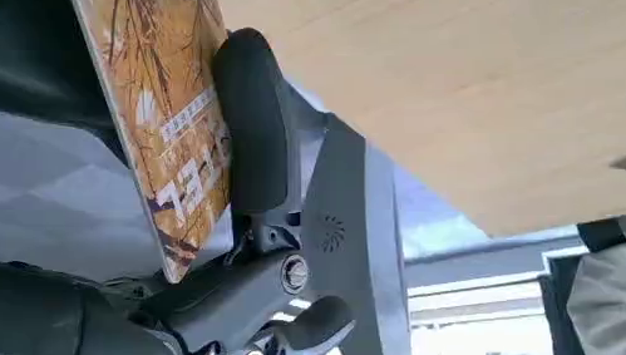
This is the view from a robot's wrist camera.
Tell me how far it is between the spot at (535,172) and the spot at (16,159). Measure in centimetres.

200.4 cm

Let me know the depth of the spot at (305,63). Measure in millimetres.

279 mm

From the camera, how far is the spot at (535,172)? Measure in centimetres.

42.4 cm

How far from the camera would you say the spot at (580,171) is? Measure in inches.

16.7 in

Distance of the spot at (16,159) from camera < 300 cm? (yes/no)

Yes

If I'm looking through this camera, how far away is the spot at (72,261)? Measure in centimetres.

318.8 cm

